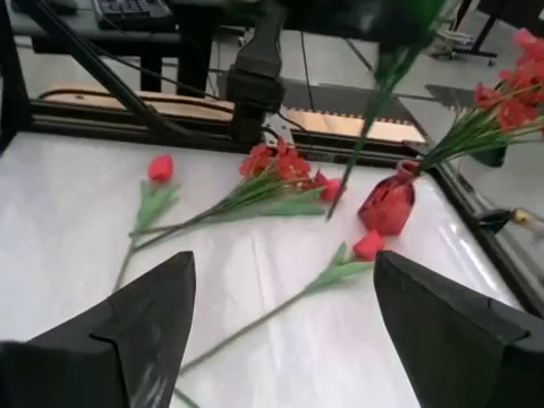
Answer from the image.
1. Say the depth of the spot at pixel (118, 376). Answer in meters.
0.06 m
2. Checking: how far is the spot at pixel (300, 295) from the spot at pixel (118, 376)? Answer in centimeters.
40 cm
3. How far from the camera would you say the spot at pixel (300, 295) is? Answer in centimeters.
44 cm
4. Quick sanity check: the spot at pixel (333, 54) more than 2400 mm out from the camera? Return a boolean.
True
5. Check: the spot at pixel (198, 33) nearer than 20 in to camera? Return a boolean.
False
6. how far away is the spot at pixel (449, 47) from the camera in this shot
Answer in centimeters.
434 cm
